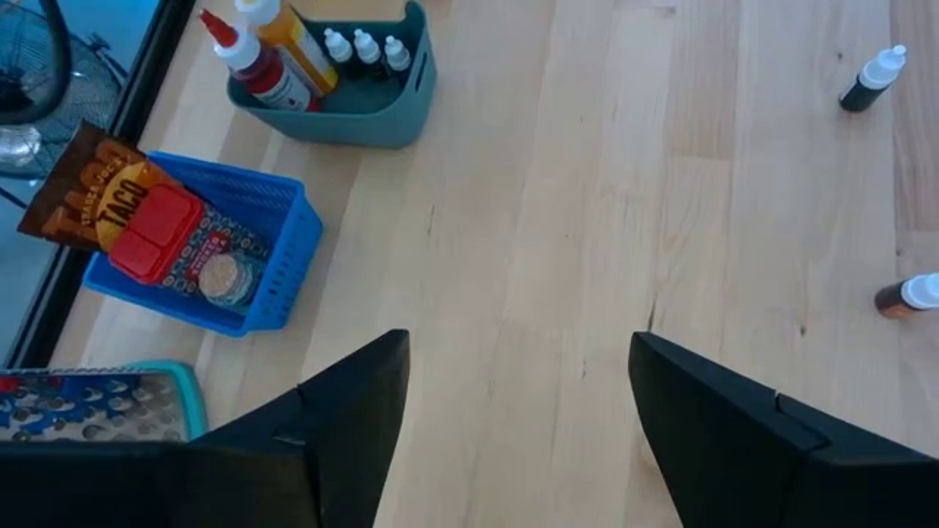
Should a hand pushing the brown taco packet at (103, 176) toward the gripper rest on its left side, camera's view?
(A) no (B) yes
B
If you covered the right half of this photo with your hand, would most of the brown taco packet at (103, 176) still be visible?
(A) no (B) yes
B
